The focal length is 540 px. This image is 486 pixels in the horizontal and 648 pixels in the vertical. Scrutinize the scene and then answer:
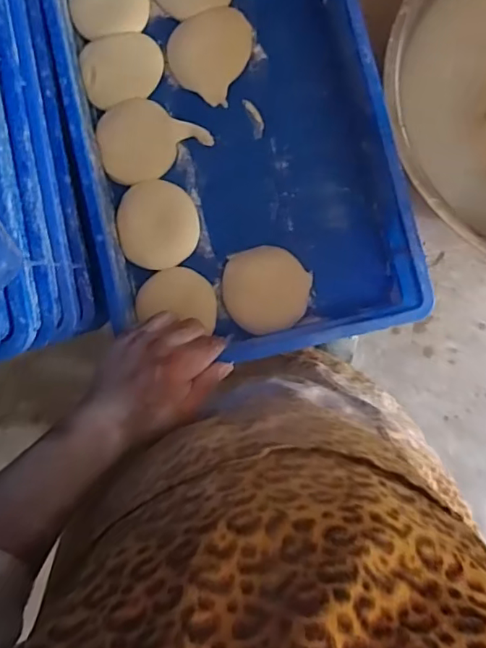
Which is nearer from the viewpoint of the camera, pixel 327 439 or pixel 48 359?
pixel 327 439

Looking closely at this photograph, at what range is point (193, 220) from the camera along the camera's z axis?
57.1cm

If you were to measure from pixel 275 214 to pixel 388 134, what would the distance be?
140mm

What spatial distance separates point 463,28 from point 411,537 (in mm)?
528

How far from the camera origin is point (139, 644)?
255 mm

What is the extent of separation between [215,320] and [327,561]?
32.7 cm

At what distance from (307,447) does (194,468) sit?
0.078 metres

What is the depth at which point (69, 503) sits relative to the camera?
0.445m

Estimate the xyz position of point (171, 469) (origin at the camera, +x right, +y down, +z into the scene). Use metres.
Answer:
(-0.051, 0.097, 0.394)

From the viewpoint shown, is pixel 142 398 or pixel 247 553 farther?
pixel 142 398

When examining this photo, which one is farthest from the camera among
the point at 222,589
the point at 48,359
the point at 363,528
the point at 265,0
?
the point at 48,359

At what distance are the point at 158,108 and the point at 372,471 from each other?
0.420 meters

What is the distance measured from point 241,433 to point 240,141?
320 mm

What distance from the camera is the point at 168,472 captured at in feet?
1.279

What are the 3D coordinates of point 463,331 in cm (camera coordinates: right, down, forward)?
(54.4, 0.3, 139.6)

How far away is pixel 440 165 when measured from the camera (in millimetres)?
625

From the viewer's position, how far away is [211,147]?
1.881ft

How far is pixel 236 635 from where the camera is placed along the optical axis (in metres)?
0.256

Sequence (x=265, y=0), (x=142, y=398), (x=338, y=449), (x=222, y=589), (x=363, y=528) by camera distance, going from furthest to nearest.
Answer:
(x=265, y=0) > (x=142, y=398) > (x=338, y=449) > (x=363, y=528) > (x=222, y=589)

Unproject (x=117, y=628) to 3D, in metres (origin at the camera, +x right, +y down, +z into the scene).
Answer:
(-0.058, 0.134, 0.265)

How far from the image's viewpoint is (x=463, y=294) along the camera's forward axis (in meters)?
1.437

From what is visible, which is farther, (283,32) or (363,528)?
(283,32)

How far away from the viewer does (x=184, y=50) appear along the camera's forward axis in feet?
1.838
